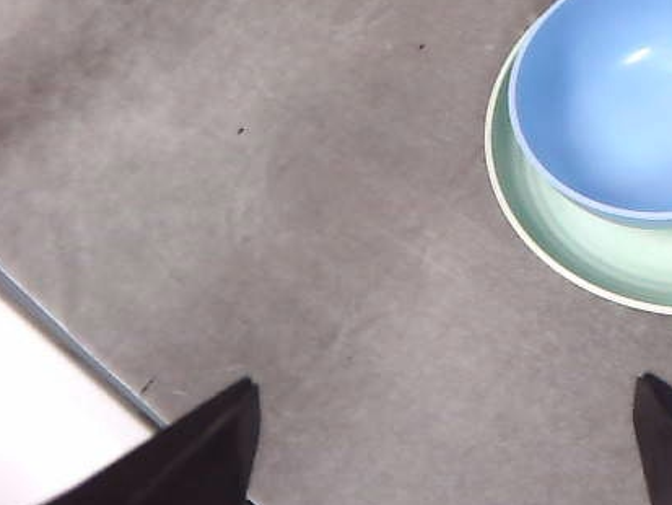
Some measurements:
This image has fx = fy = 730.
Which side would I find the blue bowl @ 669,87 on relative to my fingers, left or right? right
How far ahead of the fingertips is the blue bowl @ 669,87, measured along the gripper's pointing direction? I'd say 28.5 cm.
